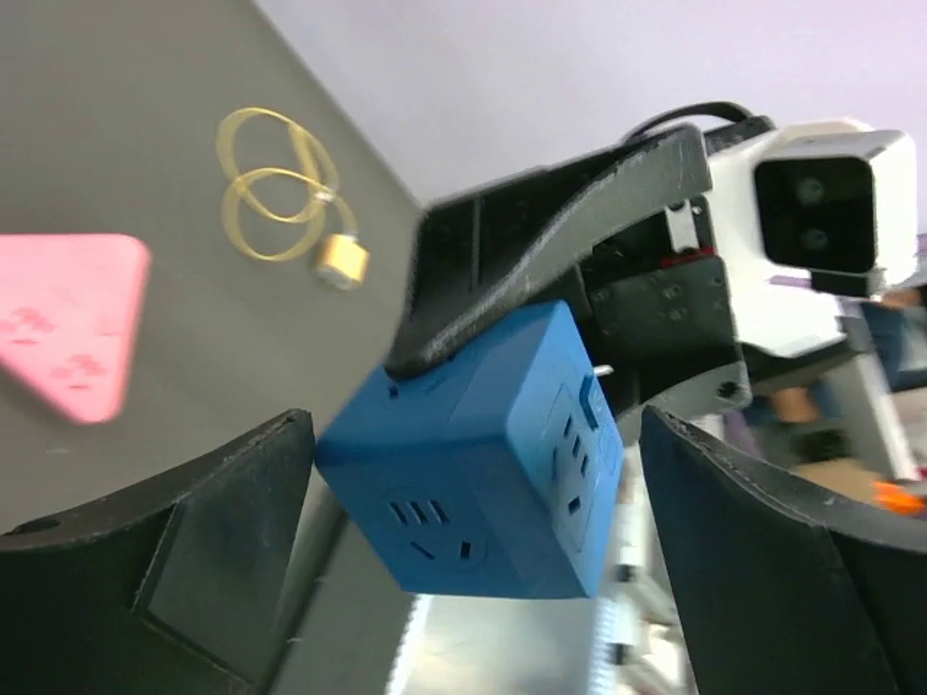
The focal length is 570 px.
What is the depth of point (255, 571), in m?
0.11
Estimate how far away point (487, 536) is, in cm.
13.3
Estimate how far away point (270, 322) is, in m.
0.54
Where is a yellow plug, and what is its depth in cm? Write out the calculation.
Pixel: (342, 257)
Endpoints: (321, 250), (363, 272)
Size in the image = √((363 - 321)² + (272 - 250)²) = 47 px
Actual size ≈ 5.0 cm
Distance from the camera = focal length · actual size / size in the image = 570 · 5.0 / 47 = 60.6 cm
